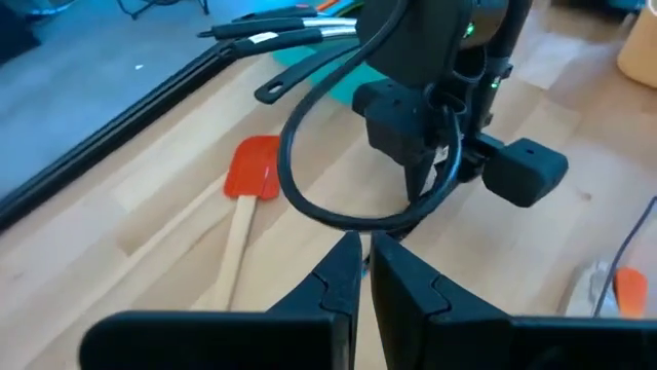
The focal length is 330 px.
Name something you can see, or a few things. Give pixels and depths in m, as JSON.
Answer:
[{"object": "red spatula", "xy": [252, 169], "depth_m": 0.378}]

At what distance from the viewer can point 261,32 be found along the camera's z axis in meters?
0.368

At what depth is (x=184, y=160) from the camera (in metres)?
0.407

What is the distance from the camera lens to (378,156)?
0.381 meters

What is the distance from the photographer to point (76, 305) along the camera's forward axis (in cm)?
32.6

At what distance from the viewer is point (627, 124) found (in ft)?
1.207

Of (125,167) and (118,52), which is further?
(118,52)

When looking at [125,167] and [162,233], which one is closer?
[162,233]

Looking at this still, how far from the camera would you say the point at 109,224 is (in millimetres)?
370

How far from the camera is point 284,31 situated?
38.2 centimetres

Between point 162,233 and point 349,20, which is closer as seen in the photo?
point 162,233

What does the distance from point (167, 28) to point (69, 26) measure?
72.6cm

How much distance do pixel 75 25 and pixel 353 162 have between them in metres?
2.689

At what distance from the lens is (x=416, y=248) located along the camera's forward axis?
321 mm

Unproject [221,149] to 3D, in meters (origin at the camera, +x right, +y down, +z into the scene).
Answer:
(-0.136, -0.048, 0.409)

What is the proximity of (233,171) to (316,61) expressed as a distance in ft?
0.504

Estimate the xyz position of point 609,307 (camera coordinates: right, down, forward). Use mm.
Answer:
(227, 98, 269)

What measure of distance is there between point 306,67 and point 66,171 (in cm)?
31.9
